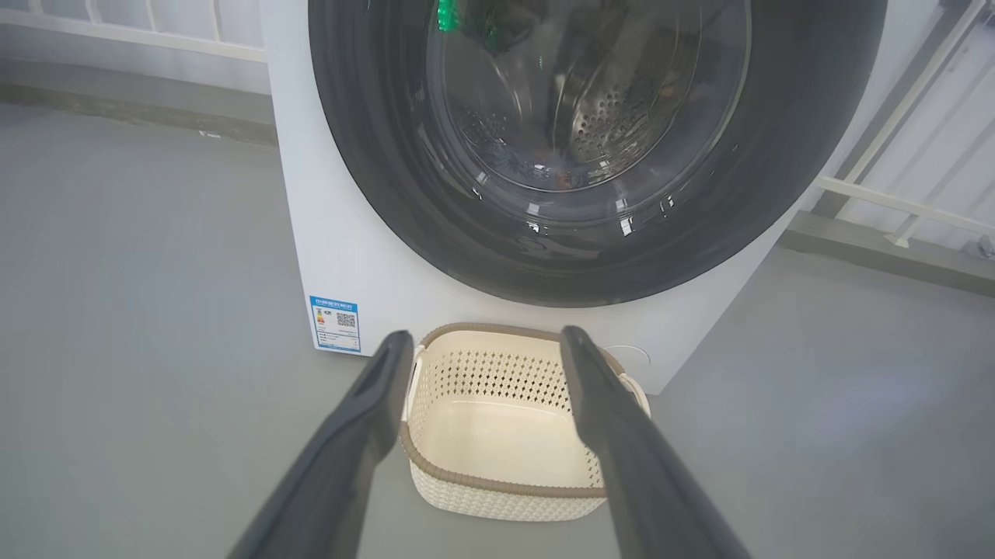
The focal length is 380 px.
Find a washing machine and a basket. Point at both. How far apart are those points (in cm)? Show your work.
Washing machine: pixel (554, 154), depth: about 40.4 cm
Basket: pixel (506, 466), depth: about 50.5 cm
Difference in the image plane: about 39.1 cm
Depth difference = 50.5 - 40.4 = 10.1 cm
Total distance = sqrt(difference in the image plane^2 + depth difference^2) = sqrt(39.1^2 + 10.1^2) = 40.4 cm
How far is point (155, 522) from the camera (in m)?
0.38
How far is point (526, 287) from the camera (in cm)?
42.7
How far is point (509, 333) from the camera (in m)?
0.52
